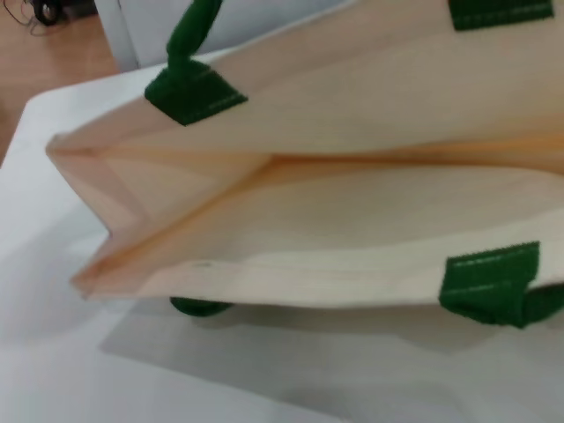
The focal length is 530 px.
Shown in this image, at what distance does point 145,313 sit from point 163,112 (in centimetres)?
14.7

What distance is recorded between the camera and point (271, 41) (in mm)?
250

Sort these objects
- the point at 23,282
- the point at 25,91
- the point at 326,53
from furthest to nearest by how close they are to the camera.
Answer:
1. the point at 25,91
2. the point at 23,282
3. the point at 326,53

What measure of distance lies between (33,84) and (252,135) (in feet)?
8.241

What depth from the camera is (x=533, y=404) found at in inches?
10.47

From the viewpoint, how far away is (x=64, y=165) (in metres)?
0.301

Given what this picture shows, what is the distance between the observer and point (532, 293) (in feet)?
0.658

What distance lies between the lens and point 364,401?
0.286 m

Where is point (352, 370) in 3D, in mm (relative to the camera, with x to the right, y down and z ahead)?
(36, 88, 300)

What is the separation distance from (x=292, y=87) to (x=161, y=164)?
10.5cm

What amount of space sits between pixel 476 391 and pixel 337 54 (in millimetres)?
185

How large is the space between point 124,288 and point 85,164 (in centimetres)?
7.5

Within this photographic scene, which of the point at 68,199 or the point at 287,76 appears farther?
the point at 68,199

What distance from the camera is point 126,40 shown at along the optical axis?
2.483 feet

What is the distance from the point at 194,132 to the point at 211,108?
26 millimetres

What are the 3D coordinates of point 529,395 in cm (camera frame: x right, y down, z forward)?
(12.1, 9.2, 27.0)

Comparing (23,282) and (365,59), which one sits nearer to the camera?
(365,59)

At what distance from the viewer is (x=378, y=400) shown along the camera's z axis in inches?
11.23

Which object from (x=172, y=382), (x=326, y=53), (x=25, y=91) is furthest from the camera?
(x=25, y=91)

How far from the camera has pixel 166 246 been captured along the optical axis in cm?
33.8

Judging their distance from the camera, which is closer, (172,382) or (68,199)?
(172,382)

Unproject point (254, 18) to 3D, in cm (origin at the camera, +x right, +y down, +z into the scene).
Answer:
(-4.9, -28.0, 77.5)

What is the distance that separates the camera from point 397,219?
318 millimetres
